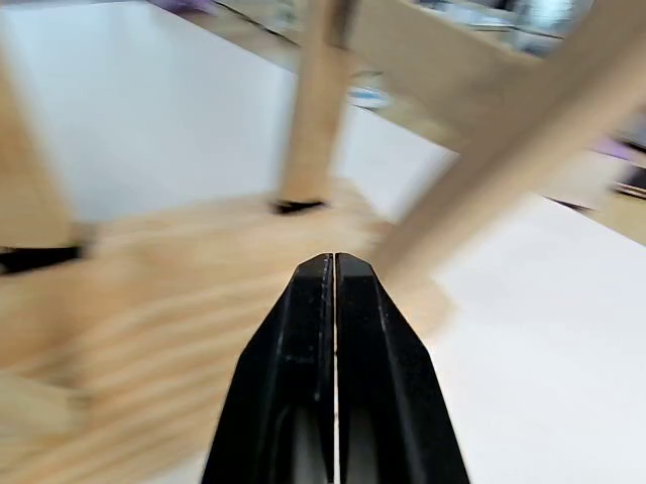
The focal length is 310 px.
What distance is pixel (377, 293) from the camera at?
7.3 cm
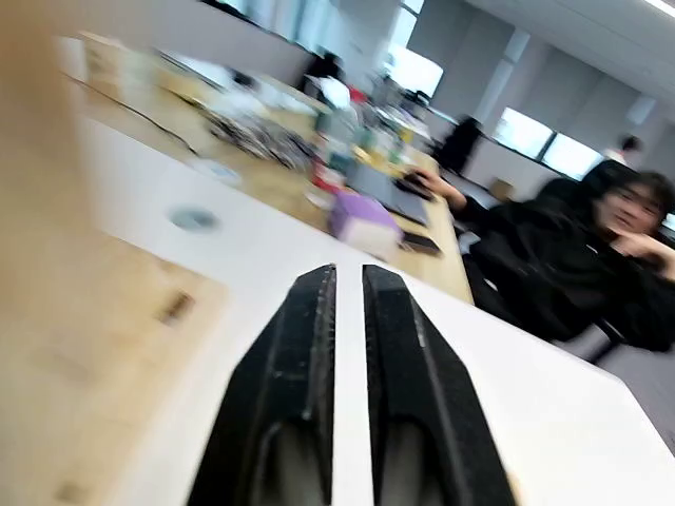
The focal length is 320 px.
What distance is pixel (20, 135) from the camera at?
7.1 cm
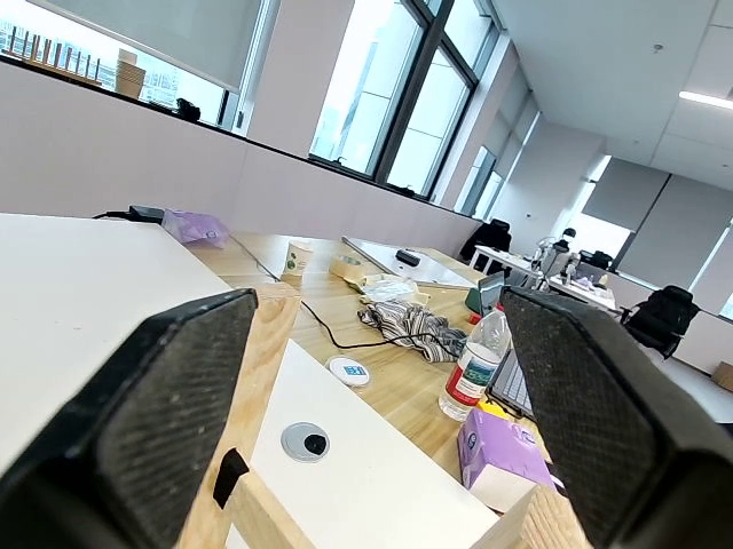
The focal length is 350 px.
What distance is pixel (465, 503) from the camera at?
42.5 cm
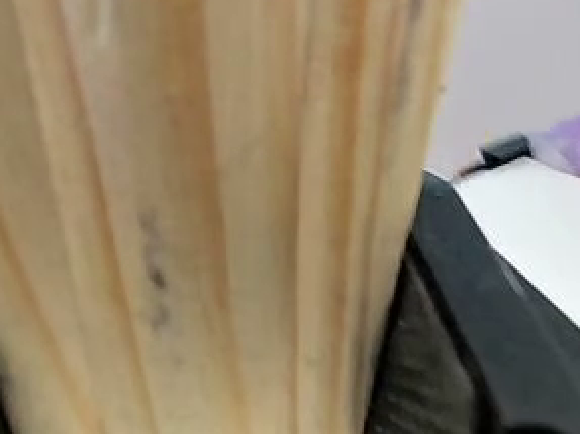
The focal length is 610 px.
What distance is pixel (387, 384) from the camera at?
7.6 cm
